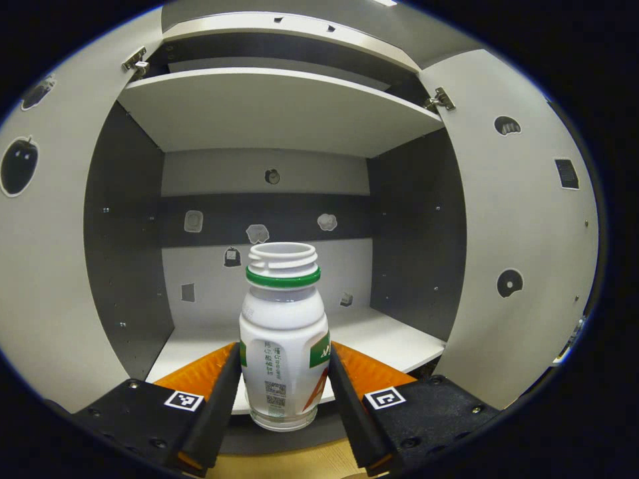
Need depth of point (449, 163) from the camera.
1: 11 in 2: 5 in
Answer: 1
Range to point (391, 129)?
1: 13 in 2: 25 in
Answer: 1
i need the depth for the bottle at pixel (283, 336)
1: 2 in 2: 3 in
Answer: 2
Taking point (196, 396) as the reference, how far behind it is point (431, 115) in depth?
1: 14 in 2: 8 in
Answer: 2
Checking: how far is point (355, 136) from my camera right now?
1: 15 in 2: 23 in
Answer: 1
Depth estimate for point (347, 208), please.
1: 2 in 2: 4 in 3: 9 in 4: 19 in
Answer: 4
